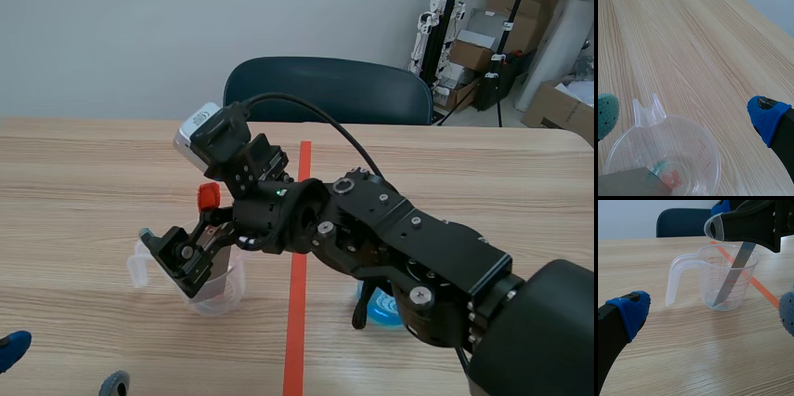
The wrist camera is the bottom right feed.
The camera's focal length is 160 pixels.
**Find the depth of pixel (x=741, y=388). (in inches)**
I'd estimate 6.7 in.

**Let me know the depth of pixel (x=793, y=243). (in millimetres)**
The depth is 605 mm.

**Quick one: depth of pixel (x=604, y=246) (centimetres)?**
Somewhere near 47.7 cm.

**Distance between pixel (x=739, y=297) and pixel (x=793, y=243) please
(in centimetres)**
It comes to 51.5 cm.

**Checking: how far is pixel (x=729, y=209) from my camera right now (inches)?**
10.7 in, roughly.

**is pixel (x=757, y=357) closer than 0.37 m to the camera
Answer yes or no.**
Yes

